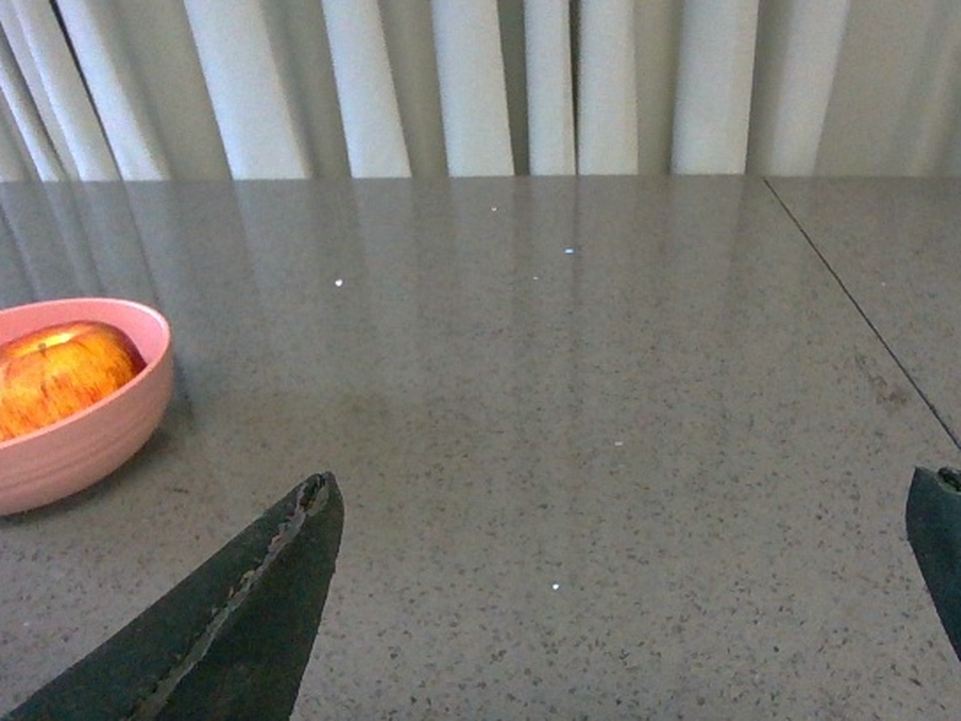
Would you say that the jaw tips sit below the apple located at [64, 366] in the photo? Yes.
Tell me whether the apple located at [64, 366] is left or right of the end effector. I'd say left.
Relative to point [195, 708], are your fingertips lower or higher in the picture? In the picture, the fingertips appear higher than point [195, 708].
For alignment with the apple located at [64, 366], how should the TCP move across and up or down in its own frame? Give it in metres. The gripper should go 0.227 m to the left and 0.102 m down.
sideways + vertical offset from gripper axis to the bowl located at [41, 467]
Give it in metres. To center the bowl located at [41, 467] on the tool axis, the gripper moves 0.215 m to the left and 0.121 m down.
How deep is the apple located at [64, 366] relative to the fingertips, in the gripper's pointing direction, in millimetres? About 188 mm.
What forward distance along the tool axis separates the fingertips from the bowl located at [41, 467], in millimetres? Approximately 142 mm.
